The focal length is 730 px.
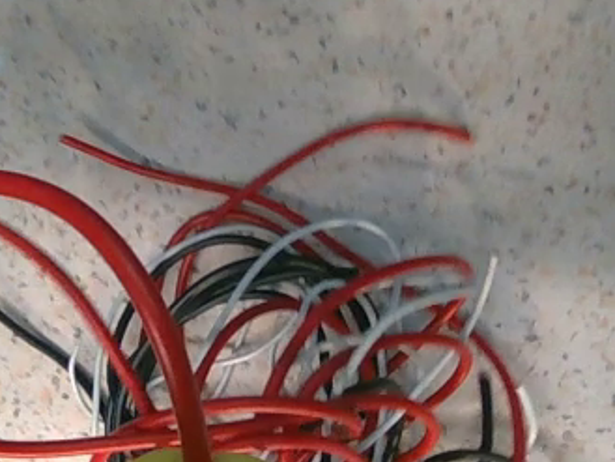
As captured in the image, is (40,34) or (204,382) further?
(40,34)

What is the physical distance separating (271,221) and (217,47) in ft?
0.201

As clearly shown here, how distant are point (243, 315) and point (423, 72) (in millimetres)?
92

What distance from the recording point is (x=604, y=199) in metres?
0.219

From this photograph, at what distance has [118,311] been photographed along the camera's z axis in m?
0.236

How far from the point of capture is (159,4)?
0.804 feet

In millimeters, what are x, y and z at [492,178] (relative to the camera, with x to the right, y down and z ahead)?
(53, -15, 224)

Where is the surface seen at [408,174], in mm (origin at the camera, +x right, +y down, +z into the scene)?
(30, -17, 227)

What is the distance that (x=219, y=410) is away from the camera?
0.198m

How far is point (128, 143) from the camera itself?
24.1cm

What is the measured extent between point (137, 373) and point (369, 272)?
77mm

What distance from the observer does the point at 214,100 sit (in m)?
0.239

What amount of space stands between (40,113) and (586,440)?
19.9 centimetres

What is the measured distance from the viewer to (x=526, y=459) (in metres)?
0.211

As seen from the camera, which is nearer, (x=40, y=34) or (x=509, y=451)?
(x=509, y=451)

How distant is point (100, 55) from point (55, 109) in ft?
0.081

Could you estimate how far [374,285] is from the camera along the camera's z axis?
21.8 centimetres

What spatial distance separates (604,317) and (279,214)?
0.315 feet

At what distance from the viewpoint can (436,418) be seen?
0.688 ft

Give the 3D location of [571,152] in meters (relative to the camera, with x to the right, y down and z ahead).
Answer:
(0.074, -0.022, 0.221)

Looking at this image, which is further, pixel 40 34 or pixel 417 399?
pixel 40 34
